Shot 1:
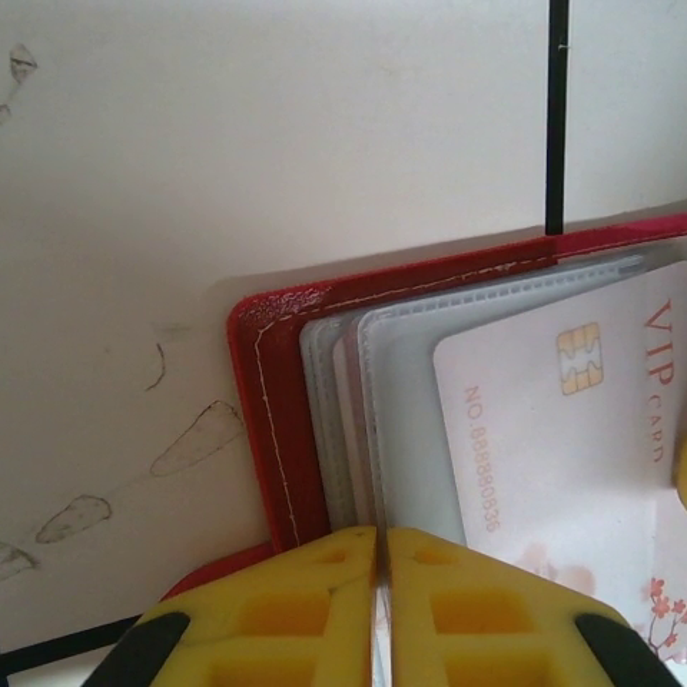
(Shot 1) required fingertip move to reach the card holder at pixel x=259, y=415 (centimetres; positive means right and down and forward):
-1.8, -2.5, 0.3
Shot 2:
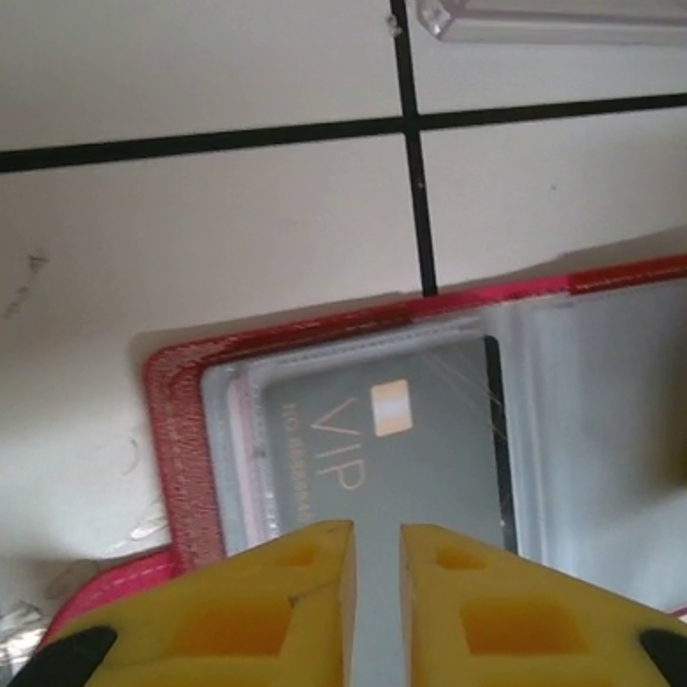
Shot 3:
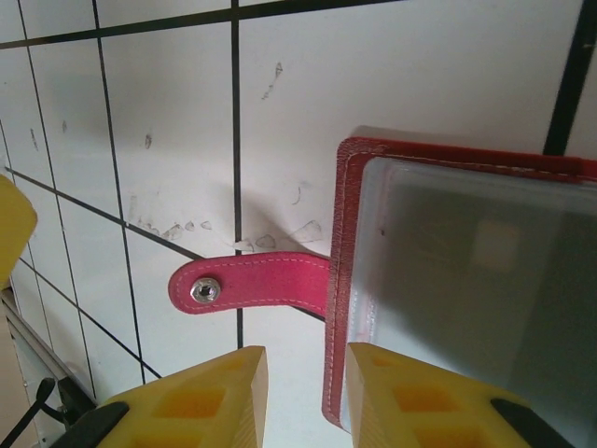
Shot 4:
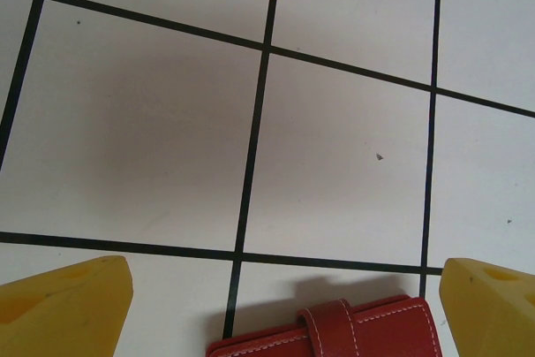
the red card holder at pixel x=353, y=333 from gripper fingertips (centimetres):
7.6
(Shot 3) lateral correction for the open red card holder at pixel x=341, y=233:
right
